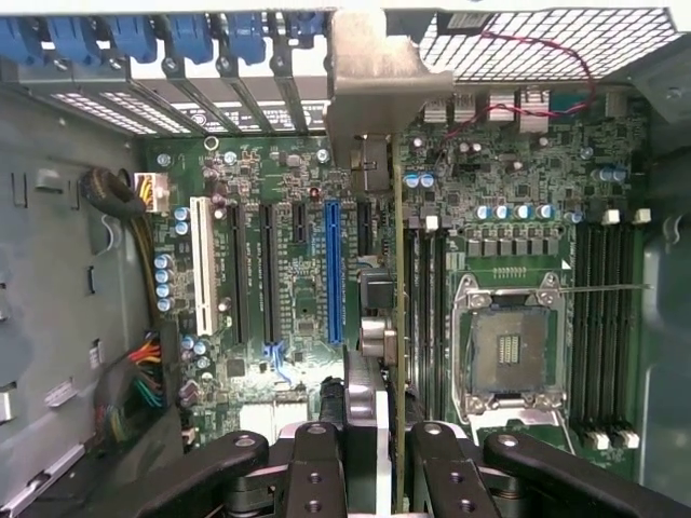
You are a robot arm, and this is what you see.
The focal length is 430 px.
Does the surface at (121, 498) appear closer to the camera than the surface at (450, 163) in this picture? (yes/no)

yes

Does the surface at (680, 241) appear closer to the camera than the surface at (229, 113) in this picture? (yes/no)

no

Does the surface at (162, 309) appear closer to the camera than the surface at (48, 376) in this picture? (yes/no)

no

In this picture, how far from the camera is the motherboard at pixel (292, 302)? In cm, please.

27.7

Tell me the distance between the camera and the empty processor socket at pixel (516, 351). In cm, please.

28.4

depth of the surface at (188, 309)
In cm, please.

27.5

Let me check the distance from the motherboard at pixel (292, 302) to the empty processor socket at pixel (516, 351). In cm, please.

15.3

